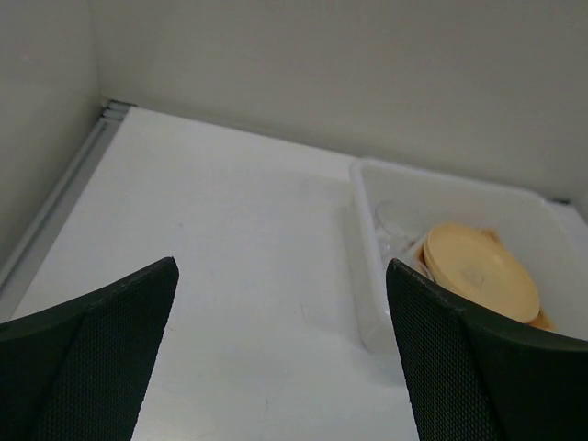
- Tell which is farther away: point (5, 127) or point (343, 192). Tell me briefly.
- My answer is point (343, 192).
- How far into the scene is point (339, 299), counting from the camera? Tell me briefly.
- I'd say 538 mm.
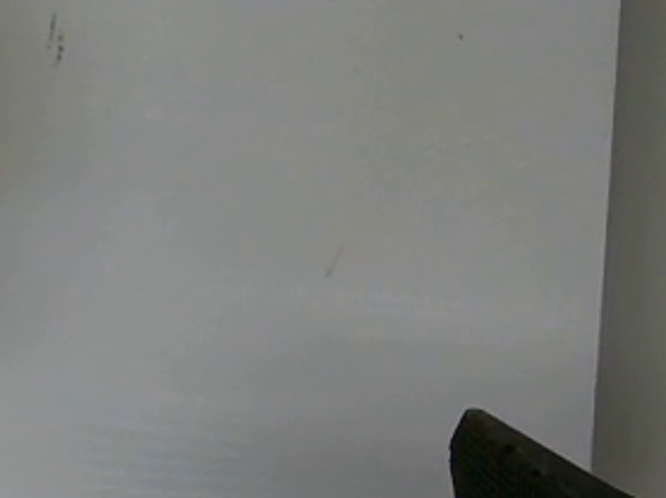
- How far into the scene is point (343, 274), counting from the camera? Tell me briefly.
- I'd say 368 mm.
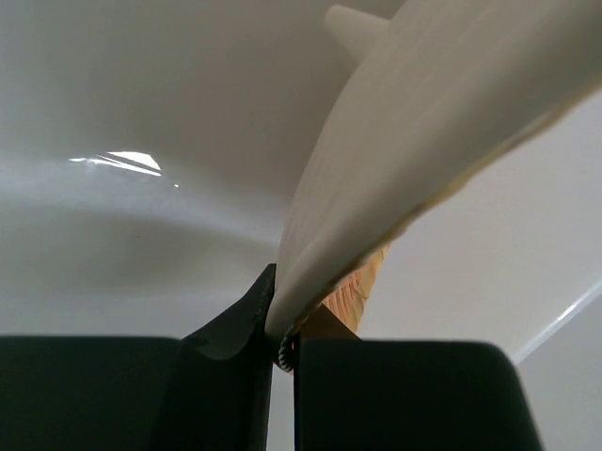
- How far into the scene is point (579, 182), counting from the camera? Tell me briefly.
- I'd say 208 mm.
